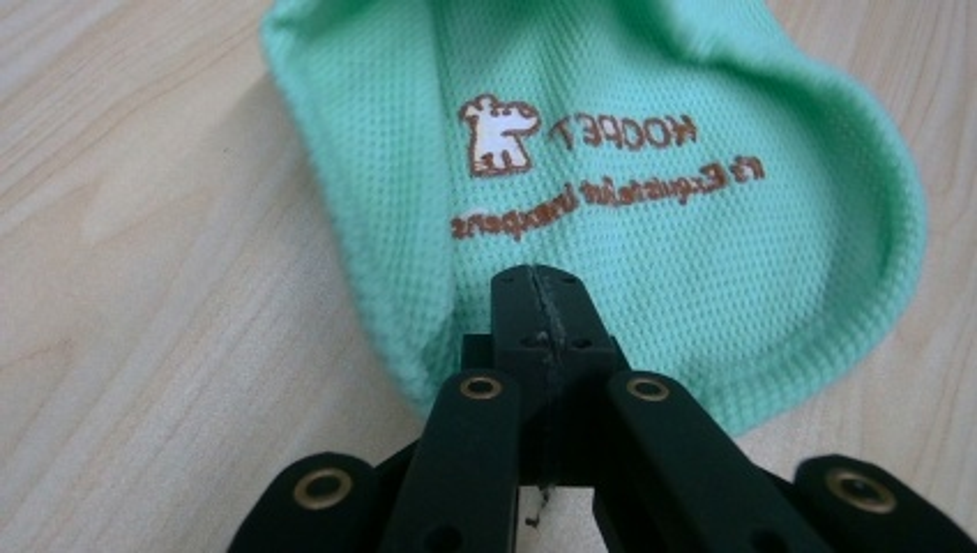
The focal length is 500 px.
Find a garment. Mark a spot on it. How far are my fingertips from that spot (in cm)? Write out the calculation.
Where the fingertips would meet: at (531, 310), depth ≈ 11.4 cm
Garment: at (646, 173), depth ≈ 11.2 cm
Ahead = object depth − fingertip depth = 11.2 − 11.4 = -0.2 cm
Right of the fingertips ≈ 2.6 cm
Down from the fingertips ≈ -3.1 cm
Total distance = √(ahead² + right² + down²) = √((-0.2)² + 2.6² + (-3.1)²) = 4.1 cm
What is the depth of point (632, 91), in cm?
12.4
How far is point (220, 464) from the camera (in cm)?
9.8
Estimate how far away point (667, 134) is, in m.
0.12
